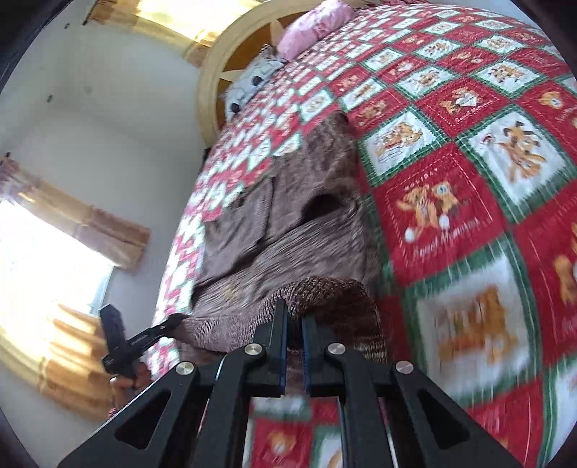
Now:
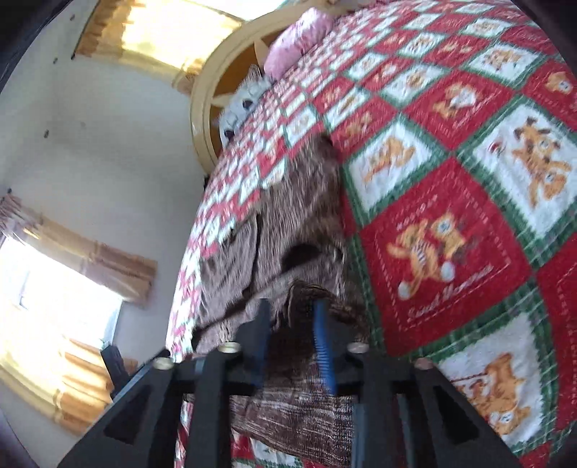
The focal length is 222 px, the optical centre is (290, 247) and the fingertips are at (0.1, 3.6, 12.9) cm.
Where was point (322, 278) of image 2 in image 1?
[338, 227]
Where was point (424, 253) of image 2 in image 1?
[426, 208]
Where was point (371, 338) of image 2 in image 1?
[382, 273]
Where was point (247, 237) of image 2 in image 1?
[259, 198]
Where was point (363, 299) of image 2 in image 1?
[375, 241]
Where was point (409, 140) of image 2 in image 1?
[417, 126]
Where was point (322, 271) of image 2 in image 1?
[338, 222]
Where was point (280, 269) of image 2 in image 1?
[296, 222]
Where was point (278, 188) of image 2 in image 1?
[295, 156]
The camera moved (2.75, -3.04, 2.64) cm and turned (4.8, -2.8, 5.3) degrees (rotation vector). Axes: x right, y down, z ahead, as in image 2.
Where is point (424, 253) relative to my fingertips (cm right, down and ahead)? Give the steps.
In image 1: (426, 208)
Lens distortion: too large to triangulate
Estimated depth: about 11.1 cm
Right of the camera: about 7.7 cm
Down from the camera: about 0.3 cm
Offset = (right, down, depth) - fingertips = (7.7, 0.3, 11.1) - (0.1, 3.6, 12.9) = (7.6, -3.3, -1.8) cm
If I closed now, would that point be between the fingertips? no
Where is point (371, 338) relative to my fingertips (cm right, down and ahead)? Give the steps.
In image 1: (382, 273)
Lens distortion: too large to triangulate
Estimated depth: about 12.0 cm
Right of the camera: about 4.9 cm
Down from the camera: about 5.5 cm
Offset = (right, down, depth) - fingertips = (4.9, 5.5, 12.0) - (0.1, 3.6, 12.9) = (4.8, 1.9, -0.9) cm
If I closed now, would that point be between the fingertips? maybe
